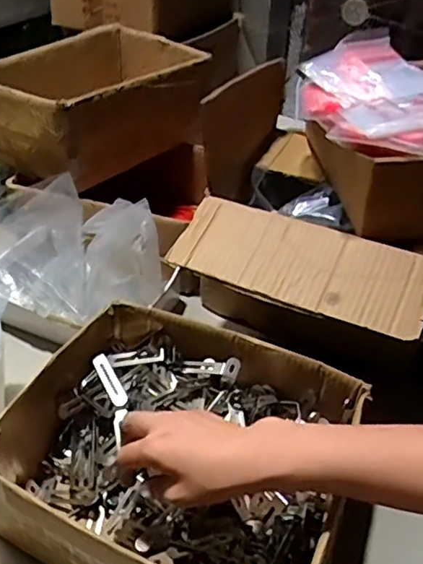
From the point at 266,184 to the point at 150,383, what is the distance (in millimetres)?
362

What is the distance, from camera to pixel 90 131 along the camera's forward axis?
99.4 centimetres

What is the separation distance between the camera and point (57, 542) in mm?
482

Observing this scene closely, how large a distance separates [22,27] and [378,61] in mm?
997

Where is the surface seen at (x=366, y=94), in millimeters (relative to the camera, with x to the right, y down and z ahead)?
(190, -230, 709)

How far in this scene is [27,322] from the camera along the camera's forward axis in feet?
2.46

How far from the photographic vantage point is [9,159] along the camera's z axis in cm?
88.7

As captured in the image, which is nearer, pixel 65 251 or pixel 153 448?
pixel 153 448

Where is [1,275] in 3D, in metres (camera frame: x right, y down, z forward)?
(-0.291, -0.009, 0.776)

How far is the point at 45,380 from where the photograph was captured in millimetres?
582

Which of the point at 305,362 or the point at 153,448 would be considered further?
the point at 305,362

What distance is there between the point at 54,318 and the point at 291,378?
0.32 meters

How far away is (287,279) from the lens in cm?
64.6

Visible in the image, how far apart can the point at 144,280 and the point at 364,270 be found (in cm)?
28.5

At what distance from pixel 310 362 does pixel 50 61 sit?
0.69m

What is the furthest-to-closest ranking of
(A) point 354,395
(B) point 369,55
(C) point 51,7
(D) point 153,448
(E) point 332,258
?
(C) point 51,7, (B) point 369,55, (E) point 332,258, (A) point 354,395, (D) point 153,448

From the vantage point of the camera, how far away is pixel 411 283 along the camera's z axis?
0.62 m

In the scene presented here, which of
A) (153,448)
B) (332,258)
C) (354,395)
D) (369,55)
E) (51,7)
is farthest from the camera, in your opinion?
(51,7)

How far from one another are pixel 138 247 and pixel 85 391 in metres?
0.20

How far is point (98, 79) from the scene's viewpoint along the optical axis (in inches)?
42.79

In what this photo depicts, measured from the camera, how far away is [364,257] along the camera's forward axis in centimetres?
64.7

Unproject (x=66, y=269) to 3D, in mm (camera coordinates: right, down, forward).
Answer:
(-212, -18, 819)

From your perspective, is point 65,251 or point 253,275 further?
point 65,251
